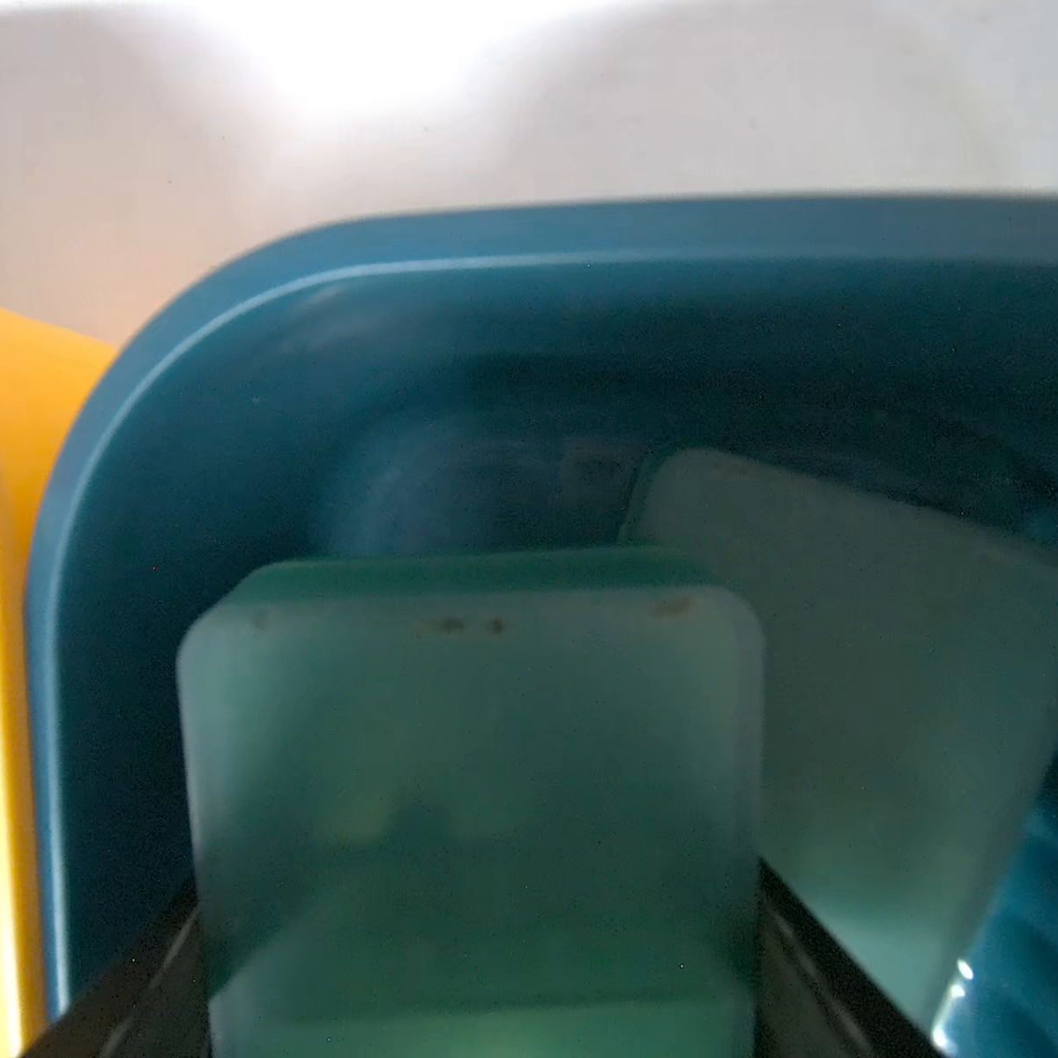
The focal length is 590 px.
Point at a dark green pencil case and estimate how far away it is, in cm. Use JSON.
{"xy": [475, 778], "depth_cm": 6.7}
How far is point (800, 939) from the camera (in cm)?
7.0
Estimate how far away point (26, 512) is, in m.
0.074
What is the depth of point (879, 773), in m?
0.093
